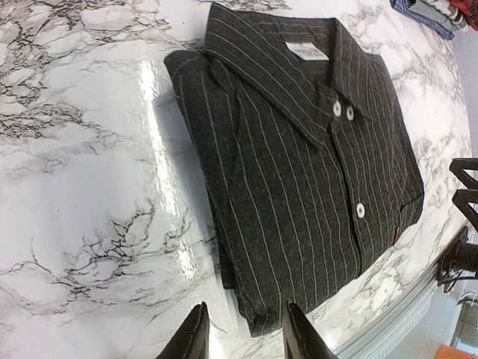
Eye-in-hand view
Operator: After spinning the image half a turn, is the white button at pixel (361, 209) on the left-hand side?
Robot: Yes.
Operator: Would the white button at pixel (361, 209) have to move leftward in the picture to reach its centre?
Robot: Yes.
